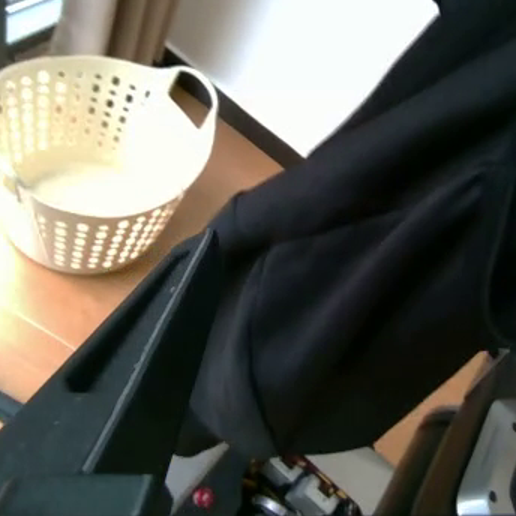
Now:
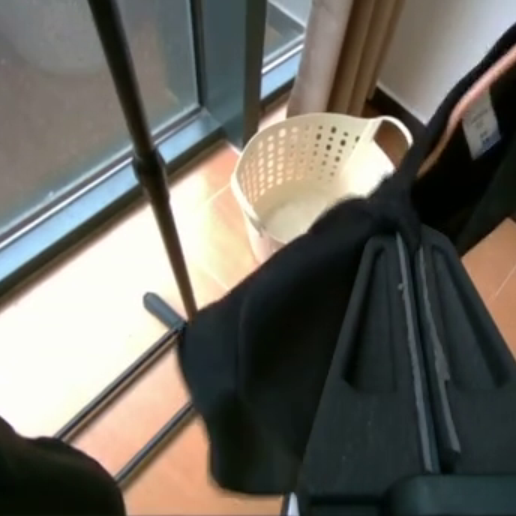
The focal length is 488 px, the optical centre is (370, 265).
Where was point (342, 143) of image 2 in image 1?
[128, 99]
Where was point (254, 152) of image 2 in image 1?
[1, 95]
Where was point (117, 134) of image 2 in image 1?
out of view
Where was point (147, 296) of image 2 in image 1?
out of view
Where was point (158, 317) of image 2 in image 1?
out of view
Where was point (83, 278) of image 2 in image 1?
out of view
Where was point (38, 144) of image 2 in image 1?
out of view
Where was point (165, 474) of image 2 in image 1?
out of view
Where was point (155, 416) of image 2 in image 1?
out of view
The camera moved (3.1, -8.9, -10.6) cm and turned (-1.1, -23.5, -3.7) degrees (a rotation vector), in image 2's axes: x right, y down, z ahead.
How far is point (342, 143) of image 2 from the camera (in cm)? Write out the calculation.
Same point in image 1: (128, 99)
Lens distortion: small
Corrected for the turn = (128, 99) rotated by (1.1, 23.5, 3.7) degrees = (355, 98)
Parallax in y = 98 - 143 = -45 px
Pixels from centre = 98 - 265 = -167 px
Depth = (focal length * move down - pixels from centre * move ahead) / parallax = (488 * (-8.9) - (-167) * (-10.6)) / (-45) = (-4343.2 - 1770.2) / (-45) = -6113.4 / (-45) = 135.9 cm
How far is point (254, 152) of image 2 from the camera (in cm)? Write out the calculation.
Same point in image 1: (1, 95)
Lens distortion: too large to triangulate
Depth by eye ≈ 122.2 cm
